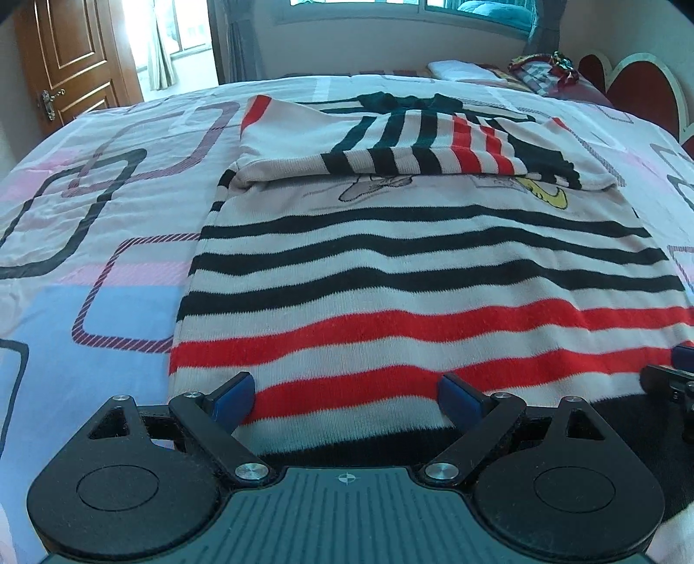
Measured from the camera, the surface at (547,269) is 20.0 centimetres away.
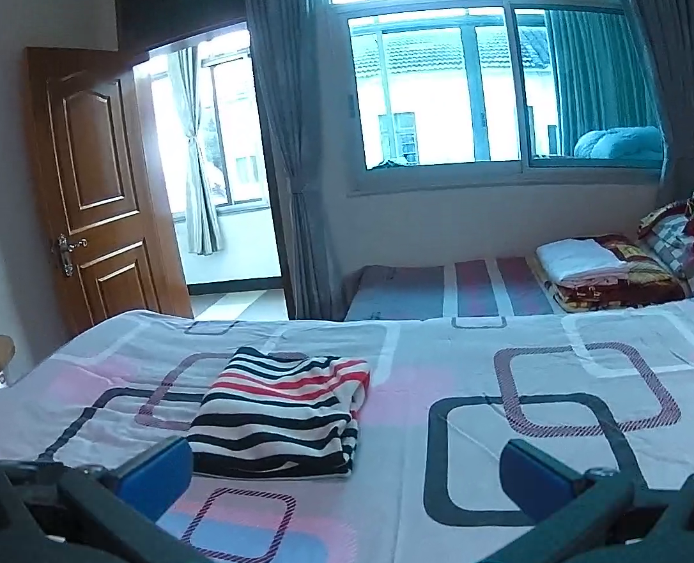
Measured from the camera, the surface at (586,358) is 71.0 centimetres away.
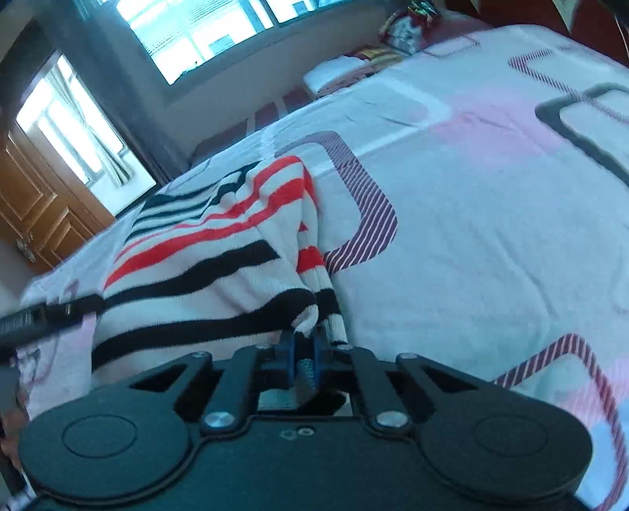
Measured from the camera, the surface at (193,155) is 174.4 centimetres away.
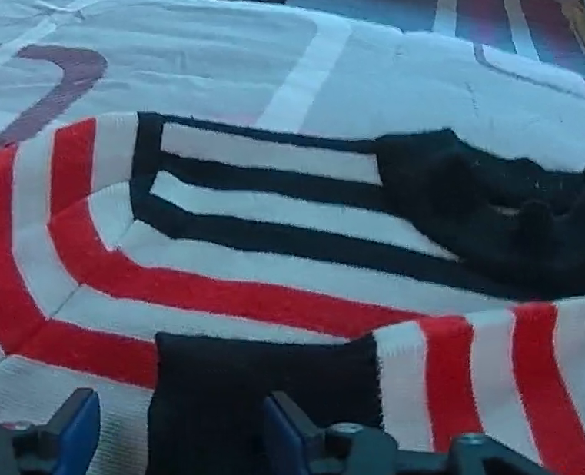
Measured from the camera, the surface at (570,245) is 25.5 centimetres away.
